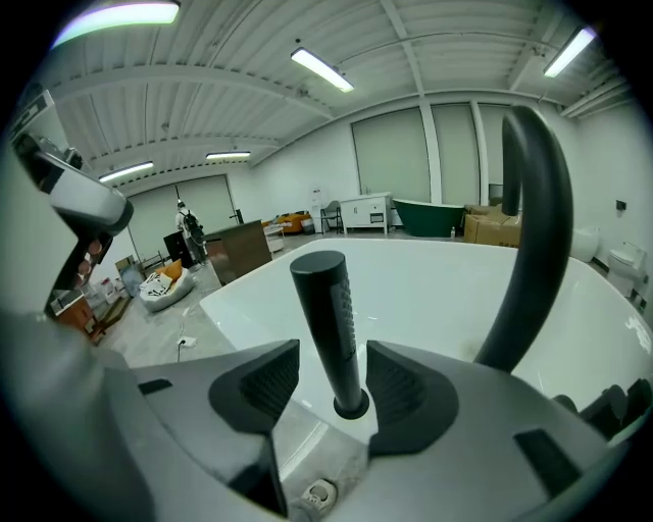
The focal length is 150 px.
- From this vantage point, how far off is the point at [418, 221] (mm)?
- Close to 2450 mm.
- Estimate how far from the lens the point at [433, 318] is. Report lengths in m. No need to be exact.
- Roughly 0.61 m from the viewpoint.
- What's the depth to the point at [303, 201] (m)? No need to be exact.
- About 4.44 m from the camera.
